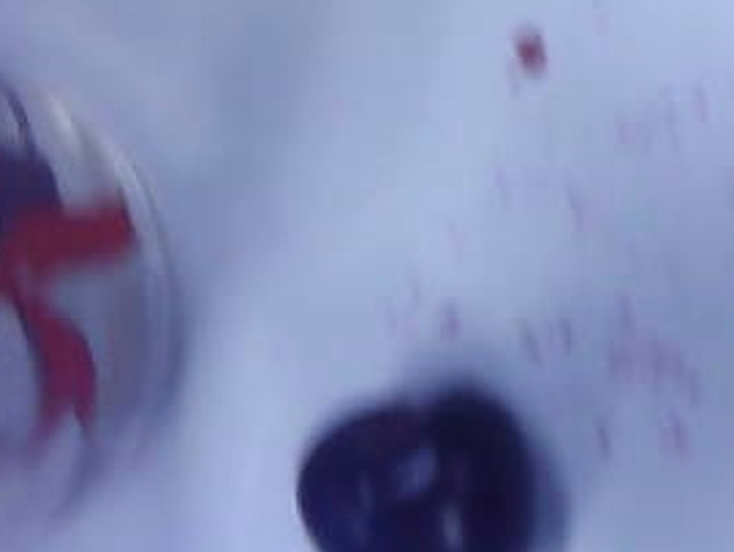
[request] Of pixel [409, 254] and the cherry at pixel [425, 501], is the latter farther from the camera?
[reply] no
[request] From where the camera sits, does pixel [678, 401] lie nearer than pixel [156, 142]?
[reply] yes
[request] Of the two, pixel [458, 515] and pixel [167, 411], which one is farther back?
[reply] pixel [167, 411]
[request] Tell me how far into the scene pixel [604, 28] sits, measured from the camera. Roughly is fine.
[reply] ~0.16 m
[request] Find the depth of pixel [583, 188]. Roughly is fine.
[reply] ~0.16 m
